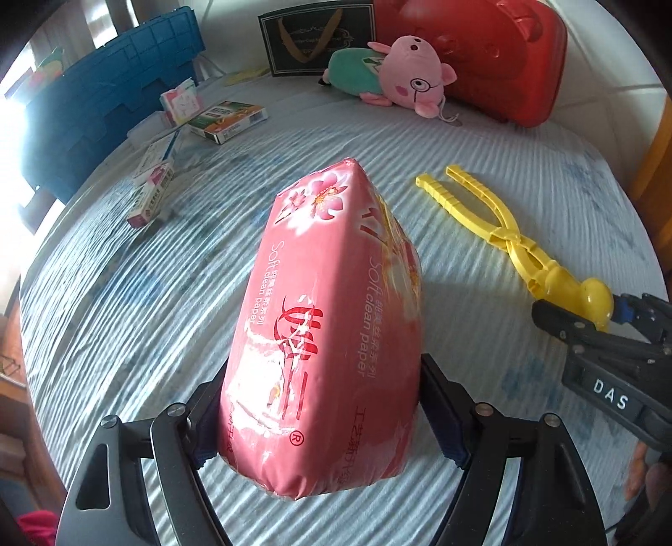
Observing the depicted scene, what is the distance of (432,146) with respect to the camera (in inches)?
9.50

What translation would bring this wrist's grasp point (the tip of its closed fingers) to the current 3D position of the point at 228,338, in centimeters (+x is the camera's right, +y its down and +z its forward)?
(-6.9, 0.0, 3.2)

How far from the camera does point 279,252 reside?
0.091 metres

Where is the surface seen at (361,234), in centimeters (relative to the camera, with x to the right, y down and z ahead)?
(1.0, -1.7, 8.4)

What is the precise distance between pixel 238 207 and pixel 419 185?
16.7 cm

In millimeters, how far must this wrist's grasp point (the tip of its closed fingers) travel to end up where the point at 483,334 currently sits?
99

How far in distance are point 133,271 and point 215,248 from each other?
0.105 metres

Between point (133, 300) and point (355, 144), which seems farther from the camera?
point (355, 144)

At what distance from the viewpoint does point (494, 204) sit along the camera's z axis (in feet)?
0.601

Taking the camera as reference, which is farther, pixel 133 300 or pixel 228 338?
pixel 133 300

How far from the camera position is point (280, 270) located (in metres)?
0.086

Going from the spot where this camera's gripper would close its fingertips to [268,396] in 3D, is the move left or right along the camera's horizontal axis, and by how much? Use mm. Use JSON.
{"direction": "left", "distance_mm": 18}

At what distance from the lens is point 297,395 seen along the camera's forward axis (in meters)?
0.063

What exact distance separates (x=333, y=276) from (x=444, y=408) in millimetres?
59

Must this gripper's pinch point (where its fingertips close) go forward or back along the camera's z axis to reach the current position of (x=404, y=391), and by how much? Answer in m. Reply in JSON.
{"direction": "back", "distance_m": 0.044}

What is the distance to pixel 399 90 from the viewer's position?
257 mm

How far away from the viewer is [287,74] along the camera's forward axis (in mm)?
439

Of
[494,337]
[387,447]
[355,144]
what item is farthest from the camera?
[355,144]

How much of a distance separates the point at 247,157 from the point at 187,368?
0.238 m

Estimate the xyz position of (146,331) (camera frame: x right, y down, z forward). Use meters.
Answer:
(-0.153, 0.037, 0.173)

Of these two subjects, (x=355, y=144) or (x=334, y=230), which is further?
(x=355, y=144)

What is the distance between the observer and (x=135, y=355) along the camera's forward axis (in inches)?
6.41

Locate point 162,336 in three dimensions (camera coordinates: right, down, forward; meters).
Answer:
(-0.132, 0.039, 0.169)

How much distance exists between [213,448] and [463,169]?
291 mm

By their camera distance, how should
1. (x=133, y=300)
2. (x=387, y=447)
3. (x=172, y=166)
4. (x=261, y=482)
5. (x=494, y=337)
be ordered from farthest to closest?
(x=172, y=166) > (x=133, y=300) > (x=494, y=337) > (x=387, y=447) > (x=261, y=482)

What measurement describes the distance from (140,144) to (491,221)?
0.592m

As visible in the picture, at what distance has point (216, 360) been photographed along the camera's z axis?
6.13 inches
